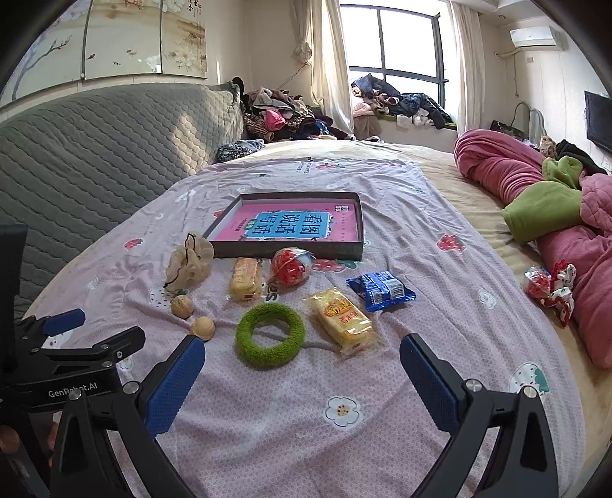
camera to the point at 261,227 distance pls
~49 cm.
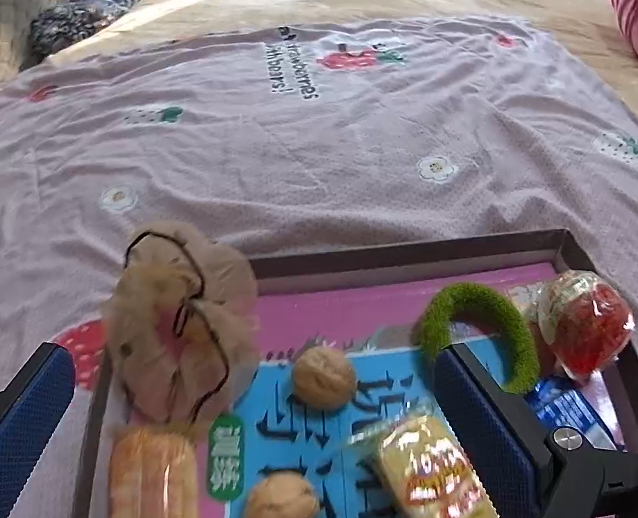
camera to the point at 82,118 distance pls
~44 cm.
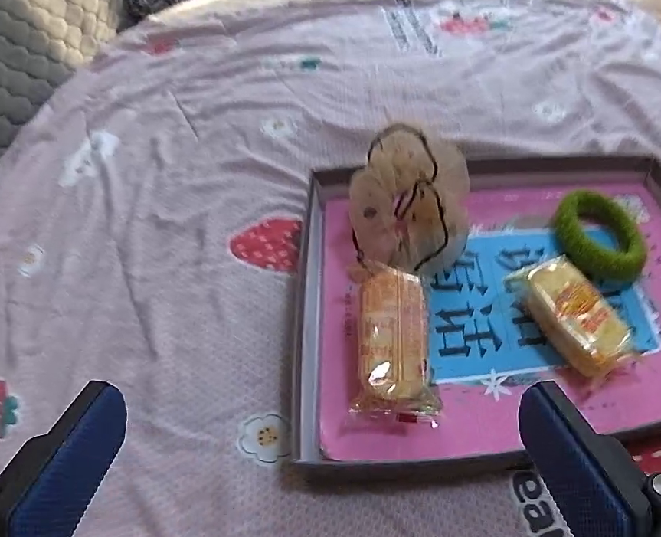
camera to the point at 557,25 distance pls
~58 cm.
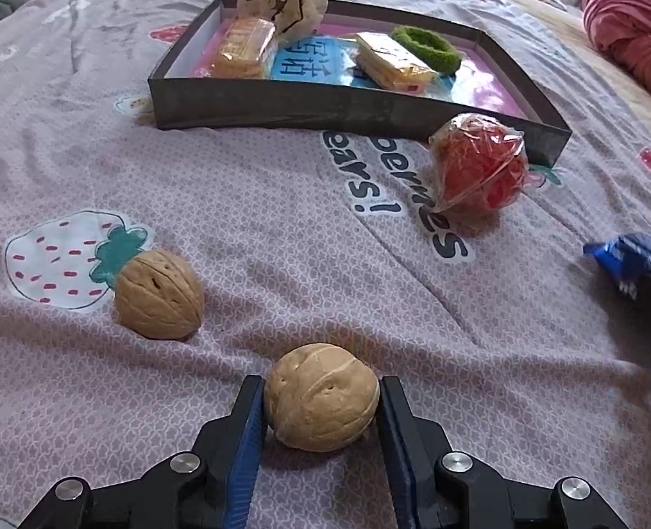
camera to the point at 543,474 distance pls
~11 cm.
